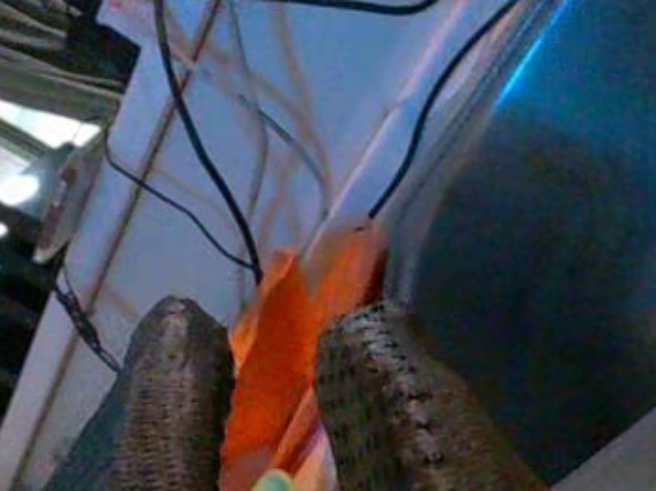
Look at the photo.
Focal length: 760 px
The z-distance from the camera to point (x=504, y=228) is 48.8 centimeters.
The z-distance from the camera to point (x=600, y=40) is 45.9 centimeters.
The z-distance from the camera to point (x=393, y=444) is 7.3 centimeters.
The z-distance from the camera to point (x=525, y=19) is 48.4 centimeters.
